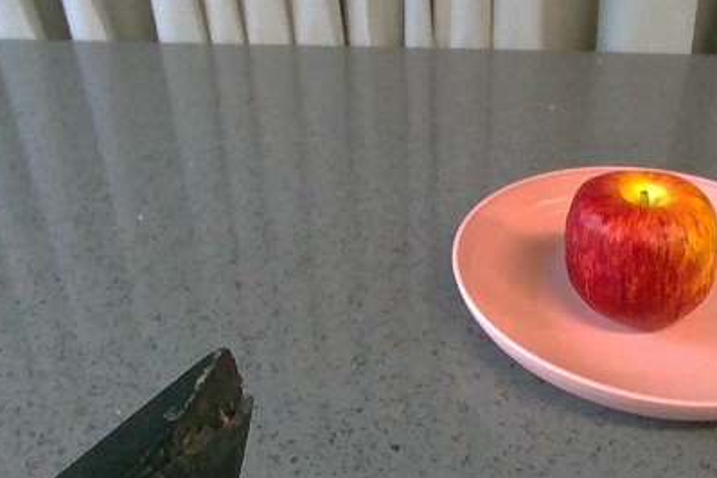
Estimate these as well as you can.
- Can you confirm the jaws are lined up with the apple at pixel (642, 232) to within 1.8 inches? Return a boolean.
- False
- how far do the fingers have to go forward to get to the apple at pixel (642, 232)
- 7.0 inches.
